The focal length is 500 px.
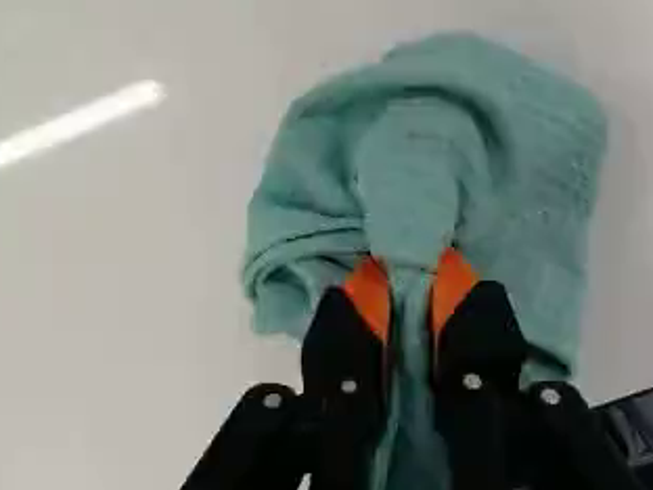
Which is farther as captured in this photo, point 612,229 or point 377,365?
point 612,229

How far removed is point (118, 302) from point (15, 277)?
6.6 centimetres

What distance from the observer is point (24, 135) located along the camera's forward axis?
312 millimetres

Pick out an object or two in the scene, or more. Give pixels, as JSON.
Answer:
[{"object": "green towel", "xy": [501, 151]}]

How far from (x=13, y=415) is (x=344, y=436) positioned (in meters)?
0.284

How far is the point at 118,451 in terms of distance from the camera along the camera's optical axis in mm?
313

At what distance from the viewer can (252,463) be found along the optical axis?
0.387 ft

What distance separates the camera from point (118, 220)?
0.983 ft

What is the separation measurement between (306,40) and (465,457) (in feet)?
0.715

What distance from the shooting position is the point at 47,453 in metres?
0.326

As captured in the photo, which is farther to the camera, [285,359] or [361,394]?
[285,359]

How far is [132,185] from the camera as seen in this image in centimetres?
29.5

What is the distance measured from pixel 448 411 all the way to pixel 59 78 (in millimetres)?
290

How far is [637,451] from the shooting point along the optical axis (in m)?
0.667

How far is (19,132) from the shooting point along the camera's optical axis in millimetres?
313

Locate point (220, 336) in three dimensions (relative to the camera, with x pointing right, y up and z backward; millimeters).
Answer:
(-55, -47, -289)

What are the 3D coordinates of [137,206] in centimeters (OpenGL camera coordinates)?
(-10.3, 2.3, -29.6)

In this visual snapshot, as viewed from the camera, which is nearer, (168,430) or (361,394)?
(361,394)
